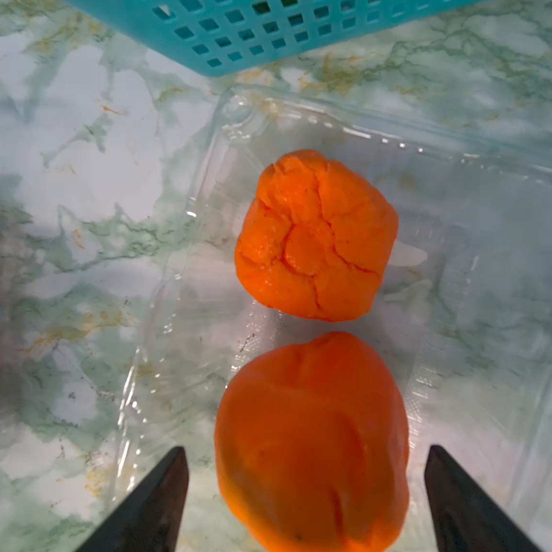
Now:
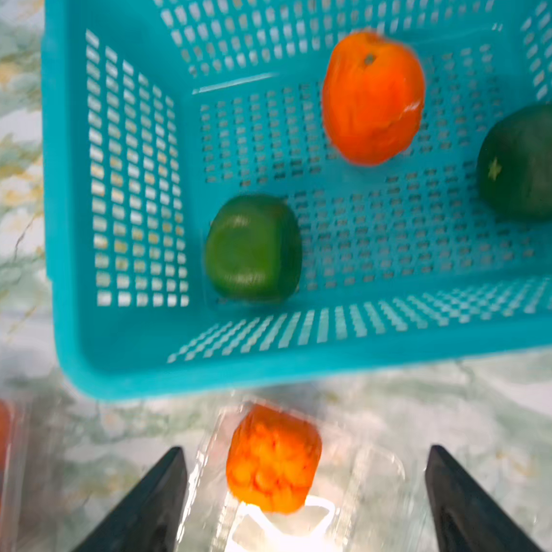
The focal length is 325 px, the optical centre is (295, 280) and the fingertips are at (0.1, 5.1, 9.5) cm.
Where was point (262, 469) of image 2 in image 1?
[296, 237]
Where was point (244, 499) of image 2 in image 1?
[267, 294]
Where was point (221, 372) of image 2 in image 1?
out of view
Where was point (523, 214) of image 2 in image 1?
out of view
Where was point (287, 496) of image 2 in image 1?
[340, 282]
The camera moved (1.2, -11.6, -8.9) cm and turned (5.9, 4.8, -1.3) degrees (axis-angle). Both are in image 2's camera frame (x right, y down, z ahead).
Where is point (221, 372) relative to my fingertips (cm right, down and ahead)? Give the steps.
Same point in image 1: out of view, so can't triangulate
Depth by eye ≈ 15.9 cm
Right of the camera ≈ -3.6 cm
Down from the camera ≈ 4.2 cm
Offset = (right, down, depth) - fingertips = (-3.6, 4.2, 15.9) - (0.1, 5.1, 9.5) = (-3.7, -0.9, 6.4) cm
If I closed now, would that point be between the fingertips? no
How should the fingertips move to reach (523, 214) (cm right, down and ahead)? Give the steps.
Same point in image 1: out of view, so can't triangulate
Depth by eye ≈ 21.0 cm
Right of the camera ≈ 14.7 cm
Down from the camera ≈ -3.9 cm
Offset = (right, down, depth) - fingertips = (14.7, -3.9, 21.0) - (0.1, 5.1, 9.5) = (14.6, -9.0, 11.5) cm
If I closed now, would that point be between the fingertips? no
